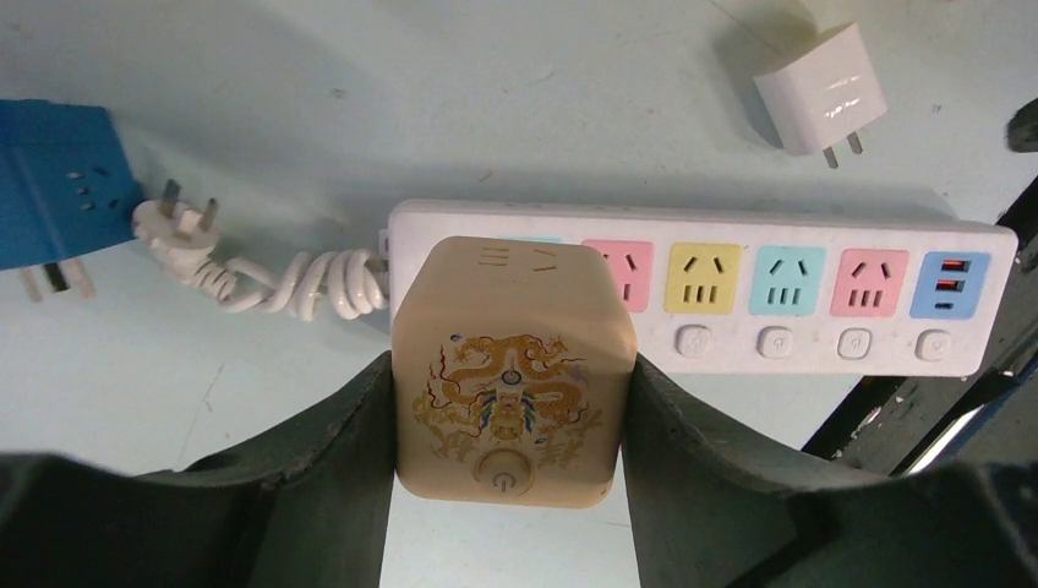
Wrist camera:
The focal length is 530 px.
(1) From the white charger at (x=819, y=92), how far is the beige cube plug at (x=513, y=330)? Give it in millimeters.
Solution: approximately 197 mm
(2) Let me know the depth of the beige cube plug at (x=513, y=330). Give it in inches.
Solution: approximately 4.6 in
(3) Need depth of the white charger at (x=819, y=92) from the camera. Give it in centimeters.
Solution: approximately 22.8 cm
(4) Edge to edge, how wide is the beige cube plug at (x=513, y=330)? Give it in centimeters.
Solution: approximately 5.4 cm
